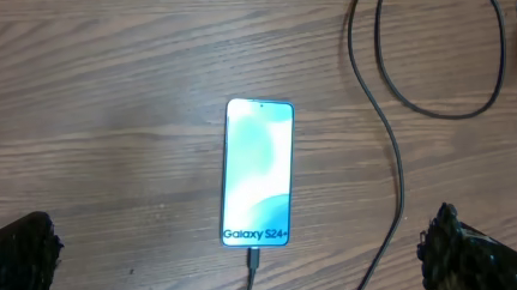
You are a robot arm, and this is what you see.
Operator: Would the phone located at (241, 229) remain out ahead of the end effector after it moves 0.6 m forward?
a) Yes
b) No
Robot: b
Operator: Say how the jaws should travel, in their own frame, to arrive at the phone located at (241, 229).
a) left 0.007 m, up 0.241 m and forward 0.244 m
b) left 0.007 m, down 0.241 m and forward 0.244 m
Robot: b
